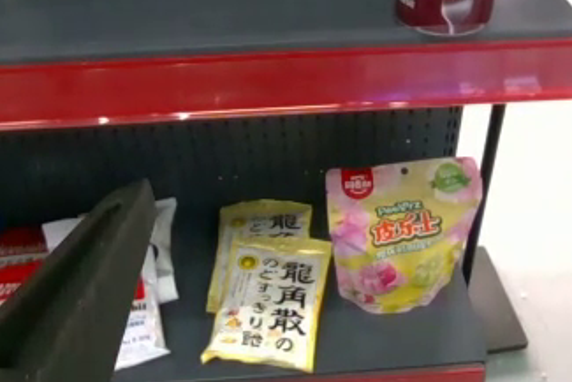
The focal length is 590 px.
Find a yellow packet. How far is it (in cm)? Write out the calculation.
Pixel: (270, 282)
Endpoints: (225, 294), (320, 309)
Span in the image = √((320 − 225)² + (309 − 294)²) = 96 px
Real span ≈ 12.3 cm
Distance from the camera = focal length × real span / span in the image = 590 × 12.3 / 96 = 75.6 cm
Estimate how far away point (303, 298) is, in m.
0.750
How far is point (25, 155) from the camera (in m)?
0.820
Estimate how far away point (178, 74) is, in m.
0.378
